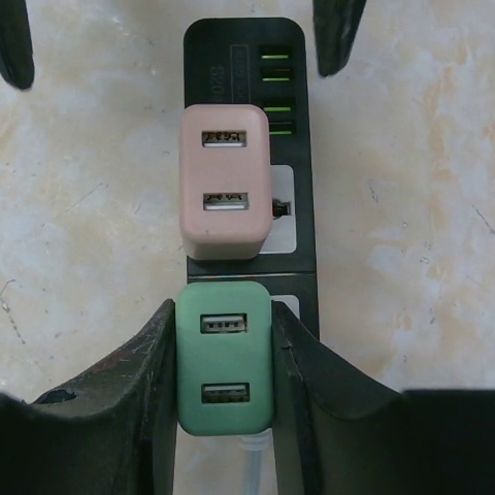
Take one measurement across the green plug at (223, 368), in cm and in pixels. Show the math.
Real span ≈ 3.9 cm
Opposite edges: (222, 281), (225, 434)
Span in pixels = √((225 - 222)² + (434 - 281)²) = 153 px
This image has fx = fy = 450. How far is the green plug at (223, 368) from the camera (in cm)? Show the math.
Distance from the camera = focal length · real span / span in pixels = 450 · 3.9 / 153 = 11.5 cm
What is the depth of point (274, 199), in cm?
16.7
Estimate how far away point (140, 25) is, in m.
0.20
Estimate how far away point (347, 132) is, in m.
0.21
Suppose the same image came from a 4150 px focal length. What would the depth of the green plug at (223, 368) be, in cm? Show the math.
Distance from the camera = focal length · real span / span in pixels = 4150 · 3.9 / 153 = 105.8 cm
